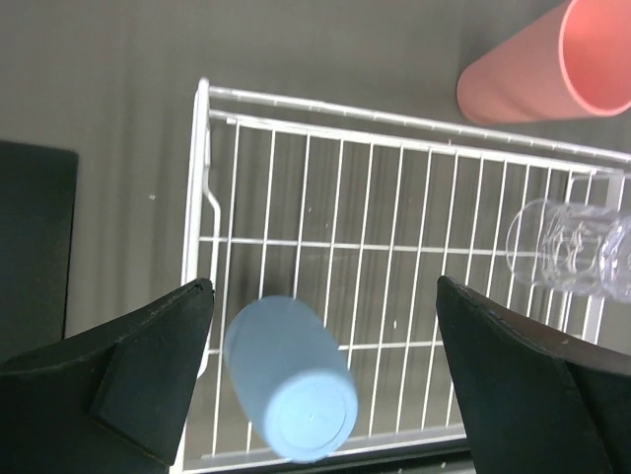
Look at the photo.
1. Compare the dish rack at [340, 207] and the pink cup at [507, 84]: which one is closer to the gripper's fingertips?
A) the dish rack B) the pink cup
A)
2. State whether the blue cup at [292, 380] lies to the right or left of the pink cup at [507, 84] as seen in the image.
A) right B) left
B)
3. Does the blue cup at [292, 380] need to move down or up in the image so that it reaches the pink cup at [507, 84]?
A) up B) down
A)
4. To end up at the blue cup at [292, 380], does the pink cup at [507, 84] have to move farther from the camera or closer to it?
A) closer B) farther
A)
